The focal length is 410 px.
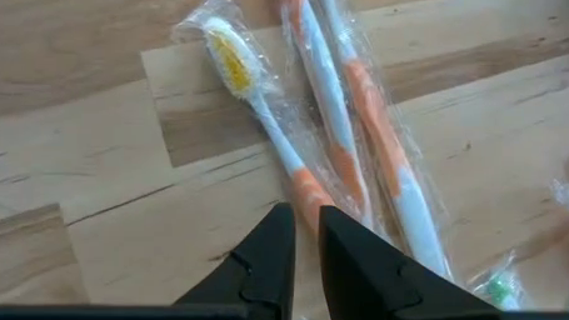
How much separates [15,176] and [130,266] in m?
0.05

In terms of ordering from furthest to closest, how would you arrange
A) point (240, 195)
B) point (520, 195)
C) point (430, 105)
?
point (520, 195) → point (430, 105) → point (240, 195)

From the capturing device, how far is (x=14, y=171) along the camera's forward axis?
12.8 centimetres

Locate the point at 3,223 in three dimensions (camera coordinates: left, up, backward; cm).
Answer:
(9.1, -2.1, -12.7)

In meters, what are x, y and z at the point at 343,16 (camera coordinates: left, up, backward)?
(-0.025, 0.063, -0.177)

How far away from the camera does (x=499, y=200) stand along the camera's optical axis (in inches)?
8.41

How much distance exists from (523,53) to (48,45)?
22.7 centimetres

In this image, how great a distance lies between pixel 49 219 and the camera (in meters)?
0.13

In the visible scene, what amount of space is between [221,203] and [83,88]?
0.06 m

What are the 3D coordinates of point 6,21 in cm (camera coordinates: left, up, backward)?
(9.1, 4.5, -12.7)

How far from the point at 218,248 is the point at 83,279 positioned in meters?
0.05

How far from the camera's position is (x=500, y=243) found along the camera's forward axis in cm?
21.4

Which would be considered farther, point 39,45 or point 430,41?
point 430,41

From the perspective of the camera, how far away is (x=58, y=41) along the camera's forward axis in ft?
0.44

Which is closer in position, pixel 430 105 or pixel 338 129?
pixel 338 129

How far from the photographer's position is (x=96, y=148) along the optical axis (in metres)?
0.14

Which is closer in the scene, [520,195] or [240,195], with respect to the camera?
[240,195]

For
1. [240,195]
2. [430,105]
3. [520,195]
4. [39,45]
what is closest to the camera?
[39,45]

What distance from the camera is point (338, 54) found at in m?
0.18

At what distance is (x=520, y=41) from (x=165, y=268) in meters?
0.21

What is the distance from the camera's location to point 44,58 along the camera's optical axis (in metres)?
0.13

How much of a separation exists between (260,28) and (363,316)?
0.409 ft

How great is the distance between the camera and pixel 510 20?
218 mm
